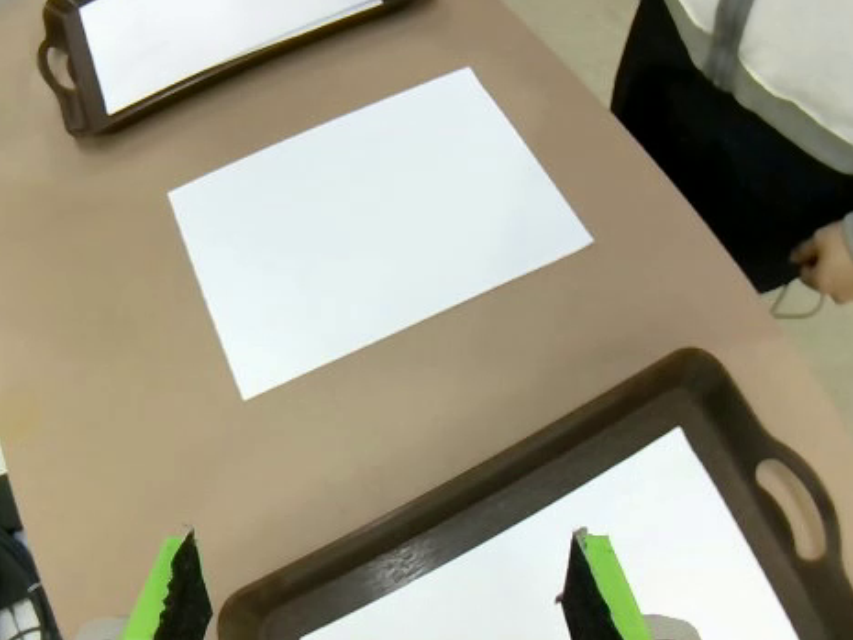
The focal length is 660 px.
What's the end-to-end length of the paper seen at 345,233?
1. 123.1 cm
2. 60.1 cm
3. 29.3 cm

3

